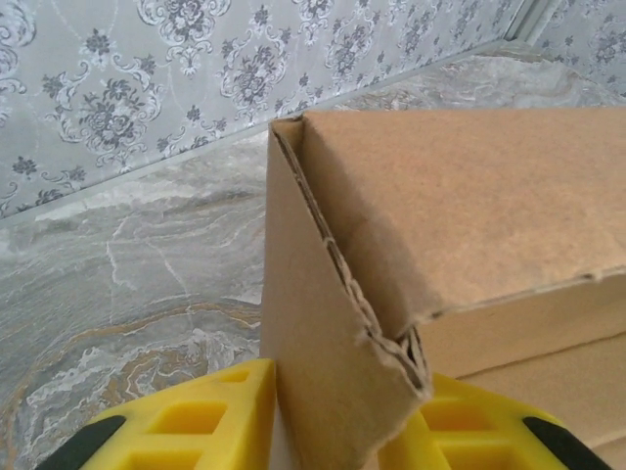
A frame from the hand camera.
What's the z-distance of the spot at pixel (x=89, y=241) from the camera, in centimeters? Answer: ~22.4 centimeters
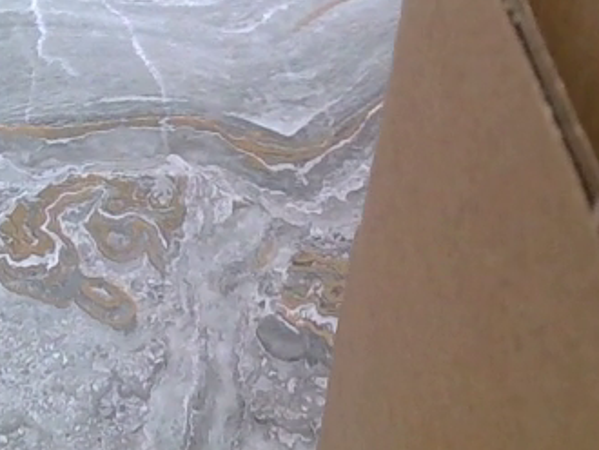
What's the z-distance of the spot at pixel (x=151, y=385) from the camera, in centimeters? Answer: ~18.9 centimeters
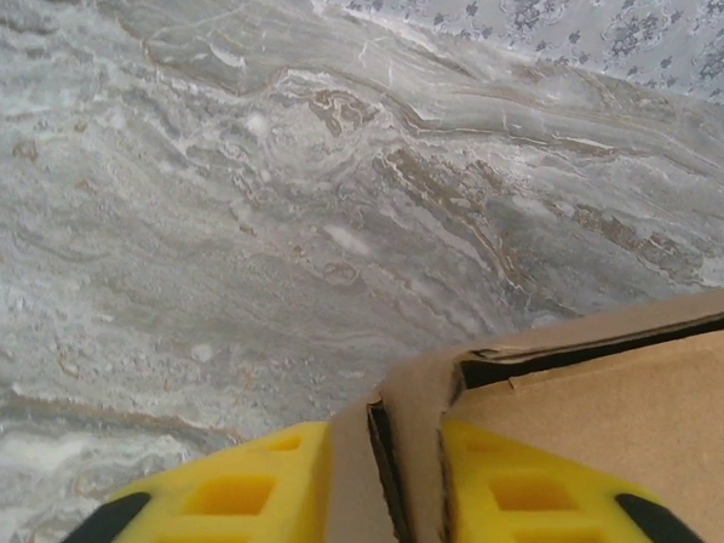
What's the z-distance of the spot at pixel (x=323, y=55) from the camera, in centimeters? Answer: ~39.5 centimeters
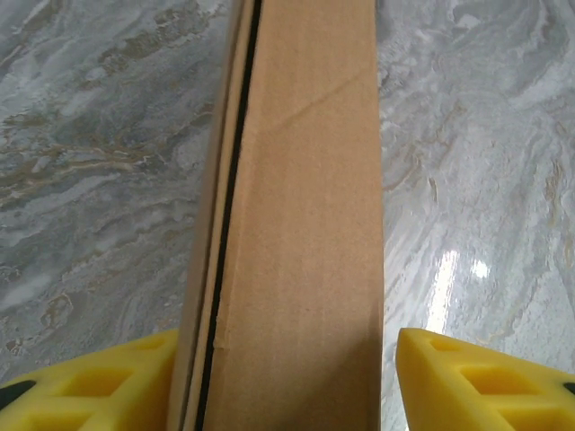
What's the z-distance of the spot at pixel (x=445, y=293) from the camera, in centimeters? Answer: ~27.8 centimeters
